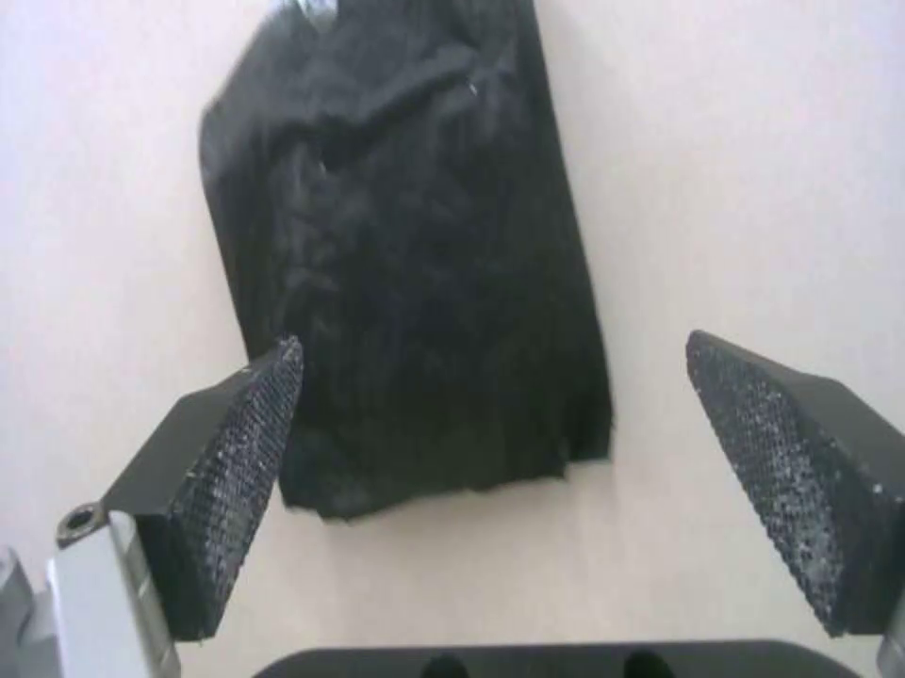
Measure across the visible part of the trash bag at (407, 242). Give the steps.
Physical size: about 30.8 cm
Edges: (228, 280), (572, 209)
Size in pixels = sqrt((572 - 228)^2 + (280 - 209)^2) = 351 px
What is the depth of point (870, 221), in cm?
32.4
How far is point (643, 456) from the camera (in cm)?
41.0
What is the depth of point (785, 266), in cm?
34.3
